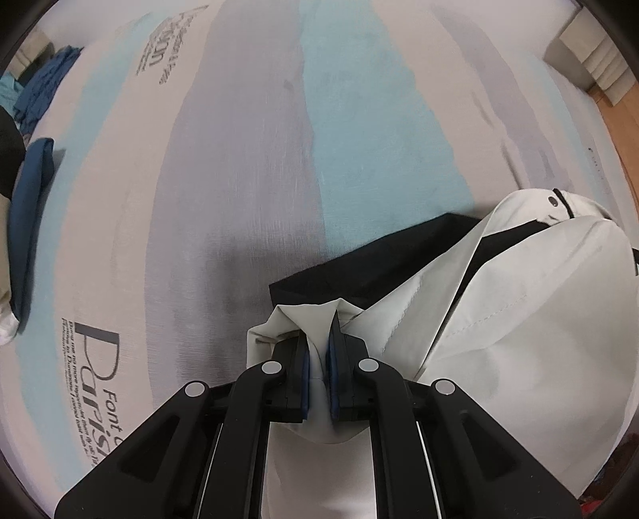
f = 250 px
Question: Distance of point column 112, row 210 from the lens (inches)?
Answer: 6.8

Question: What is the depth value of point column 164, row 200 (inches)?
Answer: 7.0

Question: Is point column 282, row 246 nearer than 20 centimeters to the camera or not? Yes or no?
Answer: Yes.

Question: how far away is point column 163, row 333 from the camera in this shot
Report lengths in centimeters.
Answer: 15.1

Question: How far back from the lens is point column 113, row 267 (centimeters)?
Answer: 16.0

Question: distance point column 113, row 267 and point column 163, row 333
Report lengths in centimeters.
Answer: 8.1

